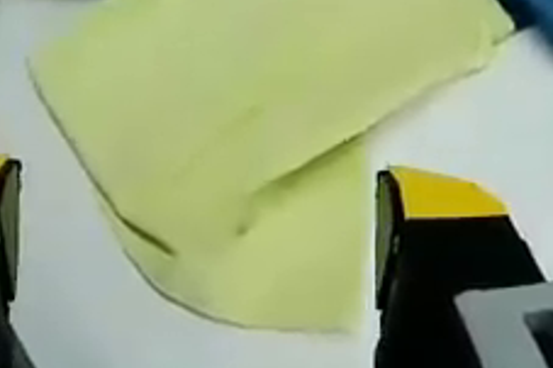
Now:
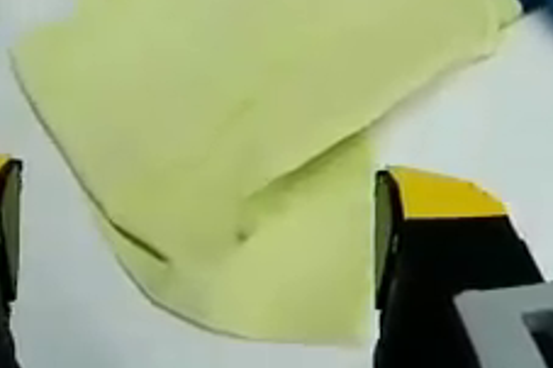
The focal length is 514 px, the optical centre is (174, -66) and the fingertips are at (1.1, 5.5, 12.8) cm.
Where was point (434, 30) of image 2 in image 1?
[429, 45]
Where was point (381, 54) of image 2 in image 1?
[379, 66]
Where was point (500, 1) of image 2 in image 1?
[494, 18]
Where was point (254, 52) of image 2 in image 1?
[260, 62]
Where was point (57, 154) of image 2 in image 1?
[70, 153]
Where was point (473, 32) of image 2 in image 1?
[466, 47]
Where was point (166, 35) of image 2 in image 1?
[178, 45]
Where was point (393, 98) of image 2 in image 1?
[388, 107]
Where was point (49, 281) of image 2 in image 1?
[50, 281]
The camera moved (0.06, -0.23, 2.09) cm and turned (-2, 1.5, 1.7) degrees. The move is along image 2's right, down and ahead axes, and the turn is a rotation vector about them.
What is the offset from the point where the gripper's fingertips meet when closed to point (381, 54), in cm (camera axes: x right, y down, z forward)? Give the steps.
Same point in image 1: (379, 66)
Lens distortion: too large to triangulate
Estimated depth ≈ 26.6 cm
Right of the camera ≈ 11.5 cm
Down from the camera ≈ 6.7 cm
Offset = (right, down, depth) - fingertips = (11.5, 6.7, 26.6) - (1.1, 5.5, 12.8) = (10.4, 1.2, 13.8) cm
Between the fingers? no
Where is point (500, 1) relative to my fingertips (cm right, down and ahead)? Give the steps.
Same point in image 1: (494, 18)
Lens distortion: noticeable, but triangulation still works here
Corrected for the turn = (494, 18) rotated by (2, -1.5, -1.7) degrees = (476, -11)
Disparity in x = 476 - 500 = -24 px
Pixels from centre = 476 - 174 = 302 px
Depth = (focal length * move right - pixels from centre * move ahead) / disparity = (514 * 0.06 - 302 * 2.09) / (-24) = (30.84 - 631.18) / (-24) = -600.34 / (-24) = 25.0 cm
Right of the camera ≈ 18.6 cm
Down from the camera ≈ 3.8 cm
Offset = (right, down, depth) - fingertips = (18.6, 3.8, 25.0) - (1.1, 5.5, 12.8) = (17.5, -1.7, 12.2) cm
Between the fingers? no
